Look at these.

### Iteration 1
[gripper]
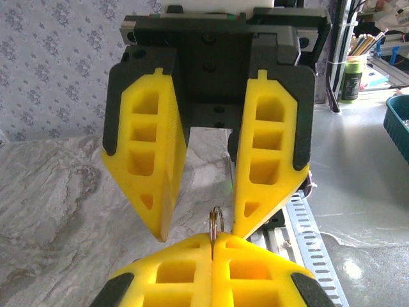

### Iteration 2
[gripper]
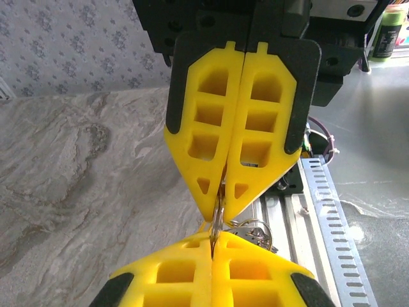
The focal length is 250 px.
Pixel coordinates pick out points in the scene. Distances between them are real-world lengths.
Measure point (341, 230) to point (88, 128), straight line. 53.1 cm.
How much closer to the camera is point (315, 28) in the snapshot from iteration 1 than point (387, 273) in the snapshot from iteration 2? 19.3 cm.
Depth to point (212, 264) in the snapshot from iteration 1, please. 6.8 cm.
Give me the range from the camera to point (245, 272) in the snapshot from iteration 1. 7.2 cm.
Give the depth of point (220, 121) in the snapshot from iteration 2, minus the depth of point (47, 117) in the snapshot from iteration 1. -66.1 cm.
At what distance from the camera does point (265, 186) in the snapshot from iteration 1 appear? 9.1 cm.
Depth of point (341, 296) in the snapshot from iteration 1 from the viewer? 32.5 cm.
